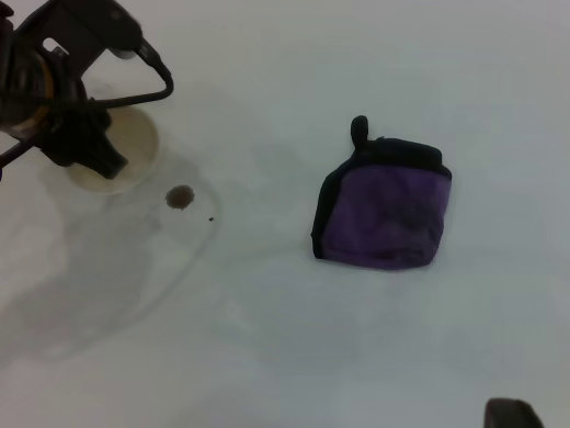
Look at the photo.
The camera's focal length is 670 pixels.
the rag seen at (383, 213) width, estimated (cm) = 10.8
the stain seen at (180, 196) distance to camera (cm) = 59.3
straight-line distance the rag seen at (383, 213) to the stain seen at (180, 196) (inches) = 7.2
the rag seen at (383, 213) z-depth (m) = 0.550
